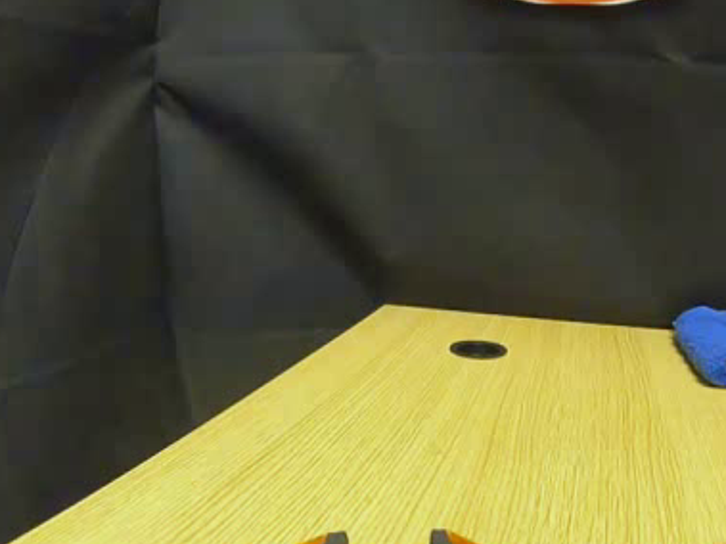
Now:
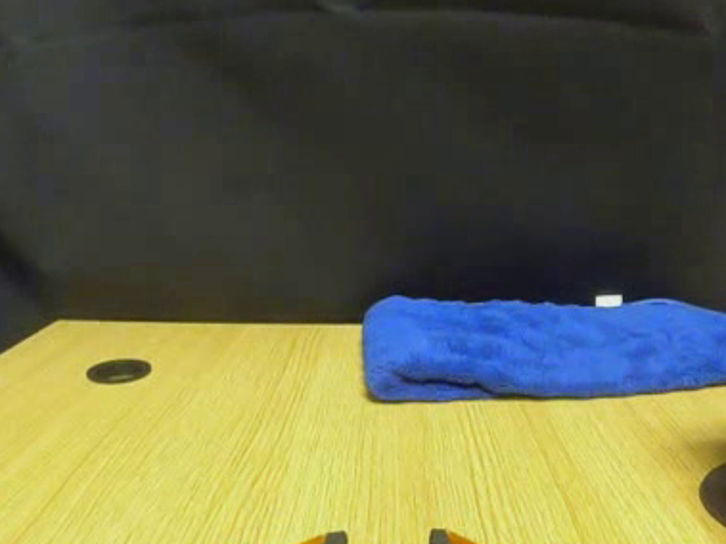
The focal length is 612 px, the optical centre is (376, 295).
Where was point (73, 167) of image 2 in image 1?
[432, 170]
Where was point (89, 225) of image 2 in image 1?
[441, 221]
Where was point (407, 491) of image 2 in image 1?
out of view
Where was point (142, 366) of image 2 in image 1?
[496, 347]
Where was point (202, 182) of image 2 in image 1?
[552, 195]
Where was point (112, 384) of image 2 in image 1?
[477, 358]
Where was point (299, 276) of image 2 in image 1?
[624, 283]
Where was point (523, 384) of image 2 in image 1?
out of view
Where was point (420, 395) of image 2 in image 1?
out of view
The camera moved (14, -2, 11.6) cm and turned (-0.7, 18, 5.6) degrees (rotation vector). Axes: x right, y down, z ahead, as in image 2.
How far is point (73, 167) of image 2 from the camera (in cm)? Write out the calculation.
Same point in image 1: (432, 170)
Lens distortion: too large to triangulate
Depth by eye ≈ 55.9 cm
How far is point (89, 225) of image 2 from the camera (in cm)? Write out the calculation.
Same point in image 1: (441, 221)
Lens distortion: too large to triangulate
Depth by eye ≈ 58.3 cm
